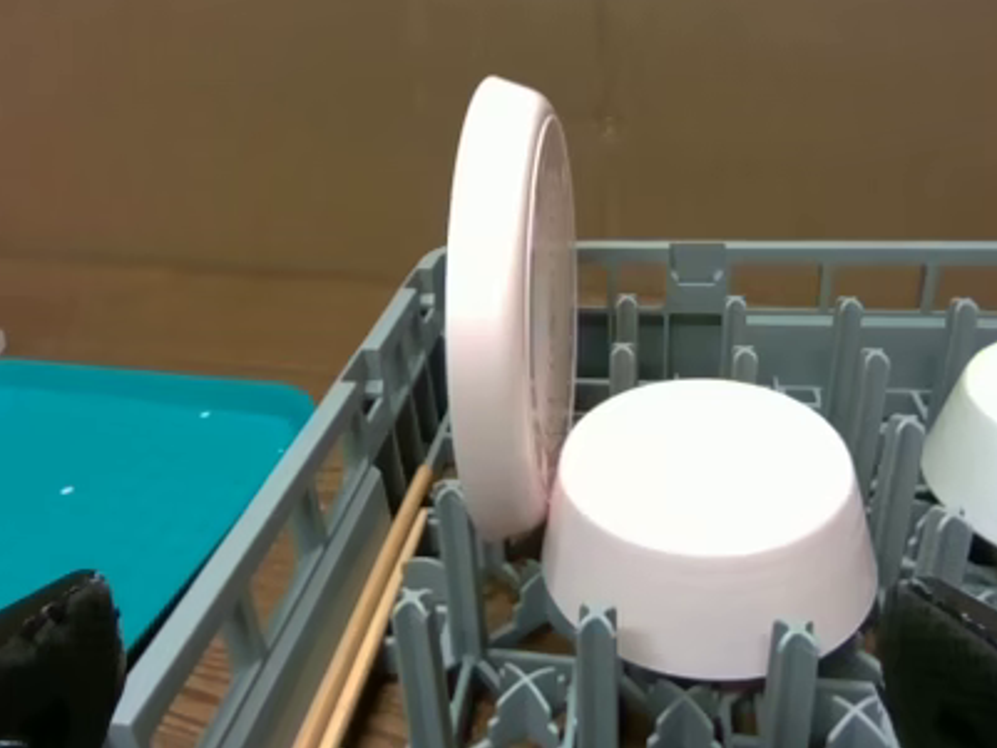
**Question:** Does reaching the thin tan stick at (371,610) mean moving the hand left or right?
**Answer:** left

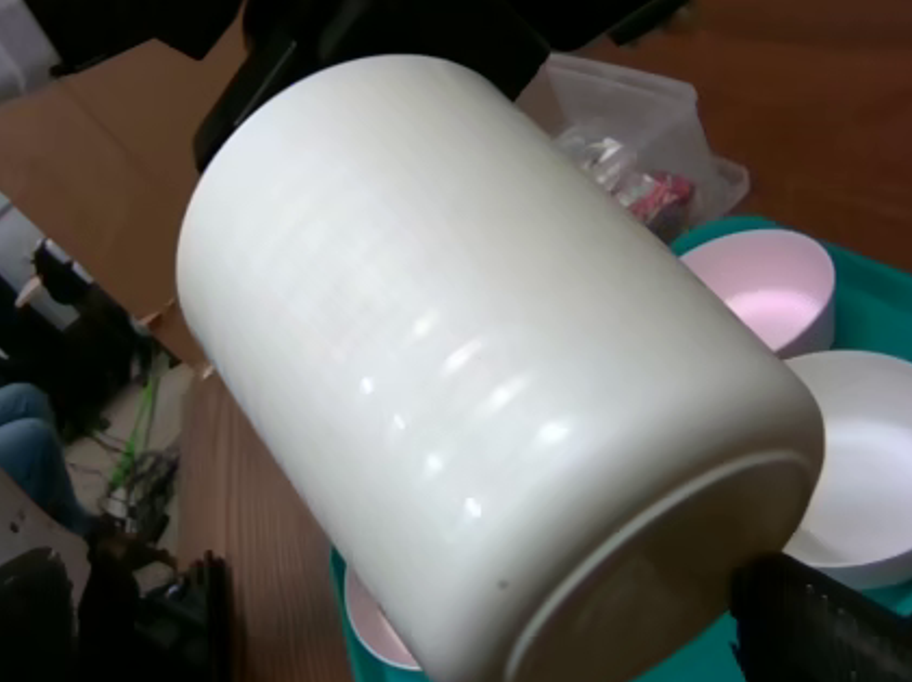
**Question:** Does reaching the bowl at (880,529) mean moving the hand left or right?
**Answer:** right

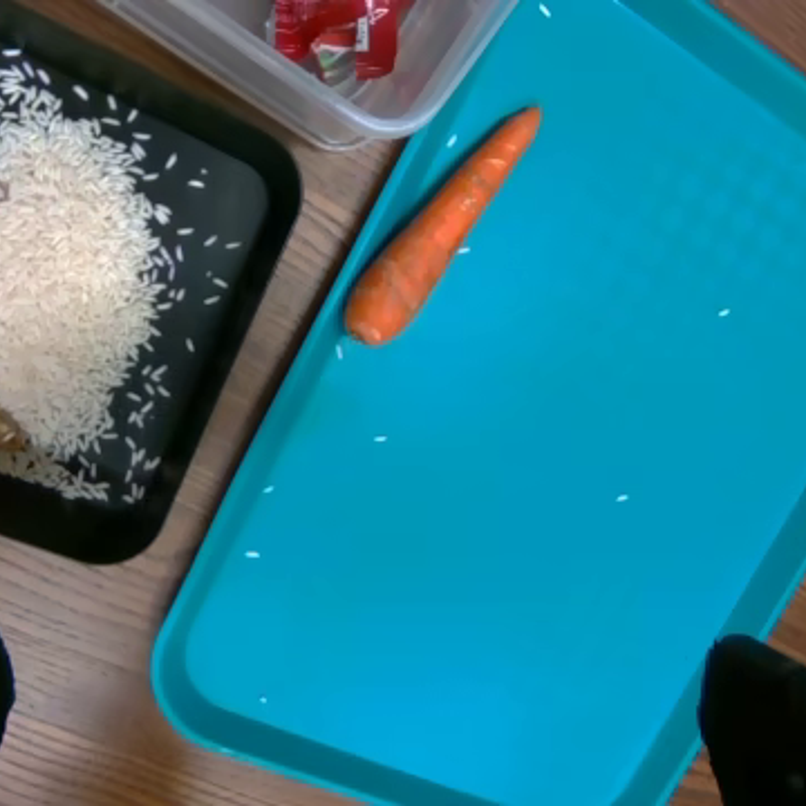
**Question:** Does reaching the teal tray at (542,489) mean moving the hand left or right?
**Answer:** right

